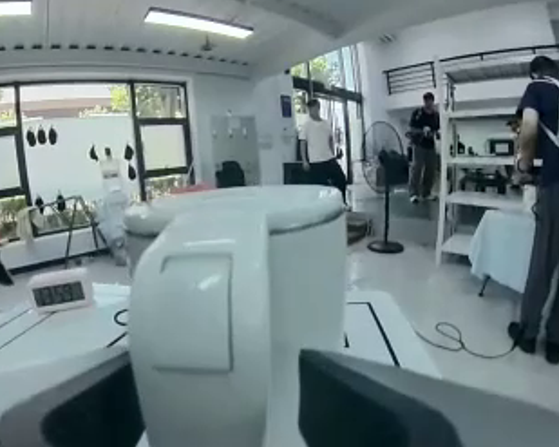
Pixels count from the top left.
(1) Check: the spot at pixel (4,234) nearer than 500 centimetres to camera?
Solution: yes
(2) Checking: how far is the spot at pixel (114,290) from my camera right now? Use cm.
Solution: 56.1 centimetres
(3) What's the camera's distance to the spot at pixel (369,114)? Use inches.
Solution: 232.9 inches
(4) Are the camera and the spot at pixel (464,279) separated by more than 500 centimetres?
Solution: no
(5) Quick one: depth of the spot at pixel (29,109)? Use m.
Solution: 2.536 metres
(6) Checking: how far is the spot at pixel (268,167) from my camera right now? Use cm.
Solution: 451.4 centimetres
